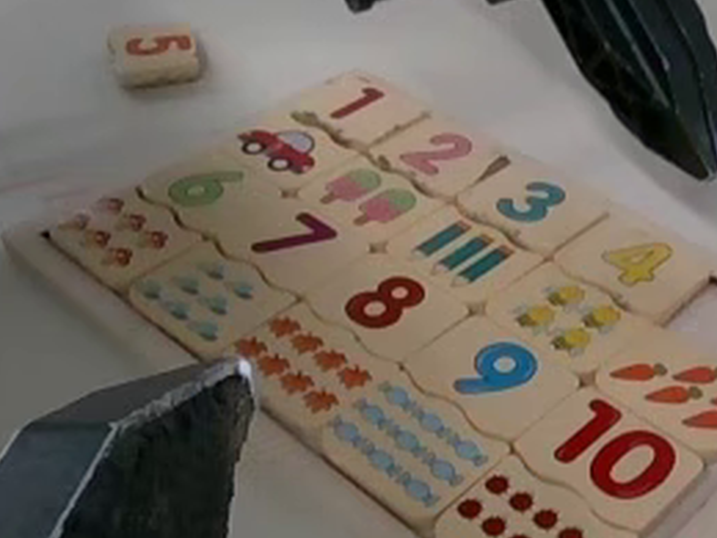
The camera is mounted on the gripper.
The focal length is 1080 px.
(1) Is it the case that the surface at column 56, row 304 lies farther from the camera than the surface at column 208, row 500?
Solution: yes
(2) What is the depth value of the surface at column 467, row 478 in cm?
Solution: 22.6cm
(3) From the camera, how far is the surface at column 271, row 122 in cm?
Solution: 34.1cm
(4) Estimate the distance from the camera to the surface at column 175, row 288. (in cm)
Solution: 28.4cm
